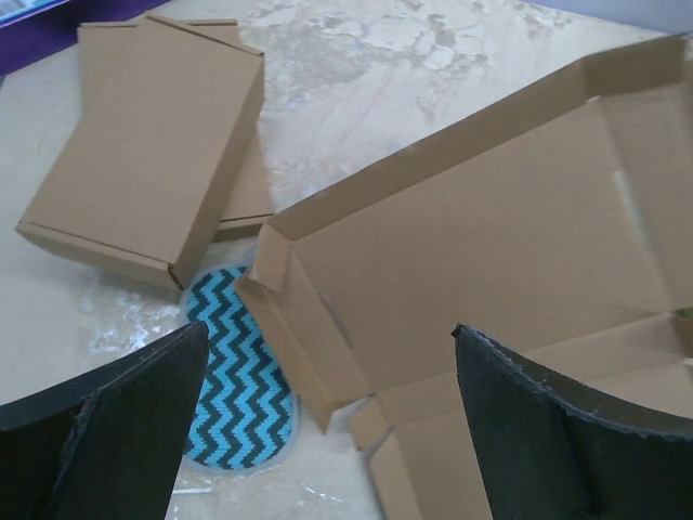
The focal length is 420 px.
Looking at the image, how far left or right of the fingertips is the cardboard near (x=104, y=40)? In millimetres, please.

197 millimetres to the left

Left of the end effector or right of it, where's the box near (x=119, y=206)?

left

Estimate the camera's range to the box near (x=119, y=206). In millimetres, please.

256 millimetres

Distance from the jaw tips to the cardboard near (x=104, y=40) along the approach axis? In millimetres, please.

291 millimetres

